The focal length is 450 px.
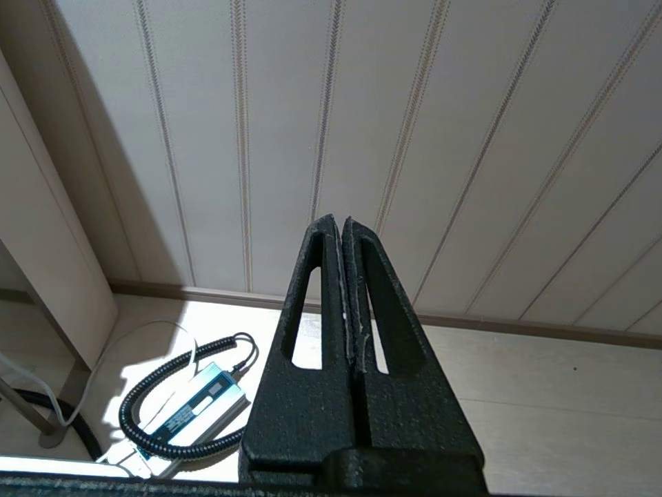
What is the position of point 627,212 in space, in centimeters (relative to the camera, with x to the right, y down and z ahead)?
(35.5, -4.3, 55.9)

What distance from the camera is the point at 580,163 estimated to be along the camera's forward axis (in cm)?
50.8

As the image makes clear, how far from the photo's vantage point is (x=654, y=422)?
68.9 cm

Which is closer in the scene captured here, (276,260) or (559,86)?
(559,86)

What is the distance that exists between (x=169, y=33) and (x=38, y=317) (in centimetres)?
58.0

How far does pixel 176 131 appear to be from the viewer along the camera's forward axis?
0.524 metres

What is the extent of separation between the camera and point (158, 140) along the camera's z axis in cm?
53.7

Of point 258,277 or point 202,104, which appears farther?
point 258,277

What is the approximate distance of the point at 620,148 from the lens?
49.1cm

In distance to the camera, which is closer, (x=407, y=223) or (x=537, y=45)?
(x=537, y=45)

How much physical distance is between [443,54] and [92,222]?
21.84 inches

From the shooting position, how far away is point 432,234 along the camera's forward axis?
0.611 meters

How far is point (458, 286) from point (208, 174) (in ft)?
1.334

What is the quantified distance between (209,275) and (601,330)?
0.662 m

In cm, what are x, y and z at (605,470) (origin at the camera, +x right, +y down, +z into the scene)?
(37.5, 30.5, 63.6)

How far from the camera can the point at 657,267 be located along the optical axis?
2.081 ft

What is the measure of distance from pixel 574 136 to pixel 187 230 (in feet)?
1.677

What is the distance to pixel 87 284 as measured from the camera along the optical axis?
652mm

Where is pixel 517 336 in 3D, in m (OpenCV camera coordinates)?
(0.314, 0.148, 0.775)

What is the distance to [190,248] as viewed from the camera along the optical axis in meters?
0.695

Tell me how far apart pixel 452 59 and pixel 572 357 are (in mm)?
555
